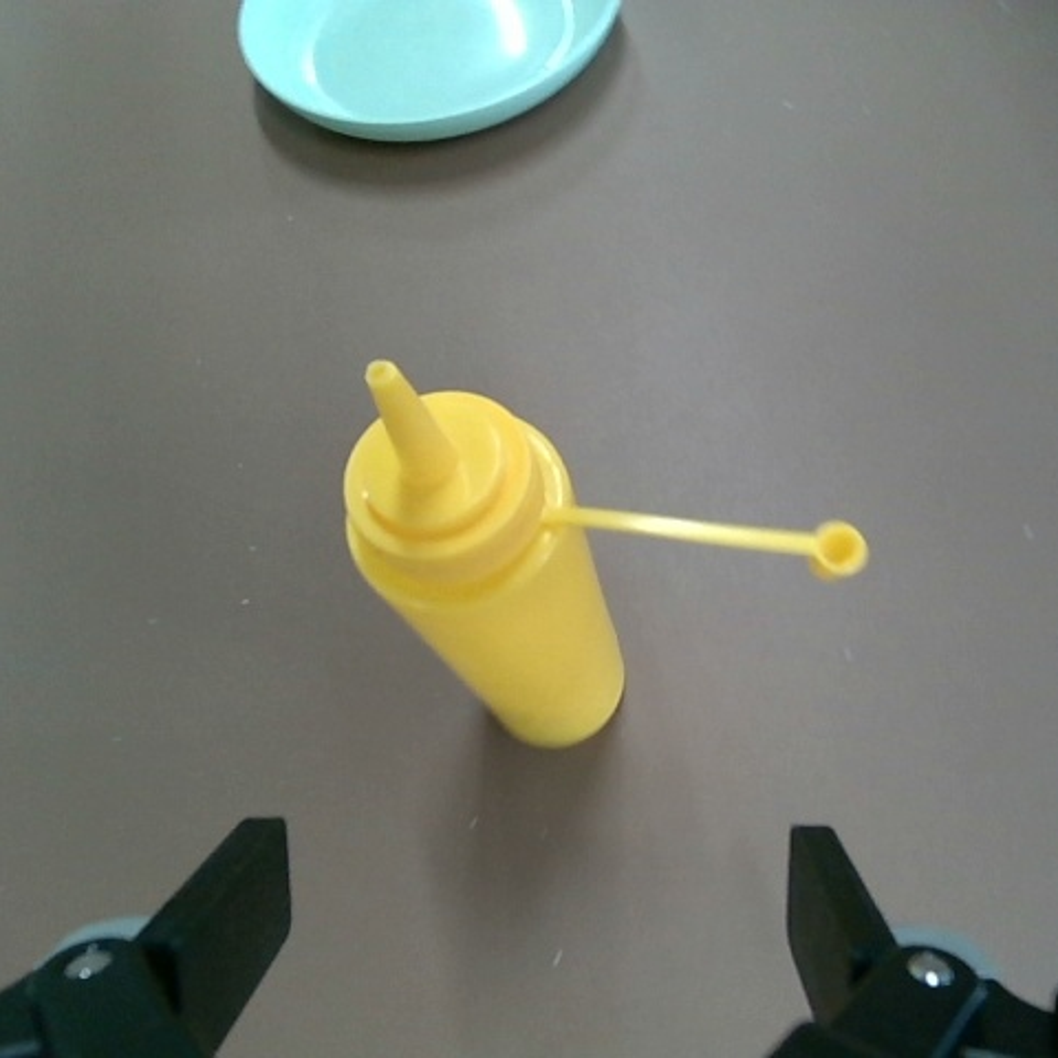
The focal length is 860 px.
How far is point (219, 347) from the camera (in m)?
0.38
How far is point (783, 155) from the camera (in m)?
0.39
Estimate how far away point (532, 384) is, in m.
0.35
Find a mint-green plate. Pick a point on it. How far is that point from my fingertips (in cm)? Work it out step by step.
Where the fingertips would meet: at (546, 843), depth ≈ 16.4 cm
Mint-green plate: at (419, 58), depth ≈ 43.7 cm
Forward = object depth − fingertip depth = 43.7 − 16.4 = 27.3 cm
Right of the fingertips ≈ -8.4 cm
Down from the fingertips ≈ -30.4 cm
Straight-line distance = √(forward² + right² + down²) = √(27.3² + (-8.4)² + (-30.4)²) = 41.7 cm
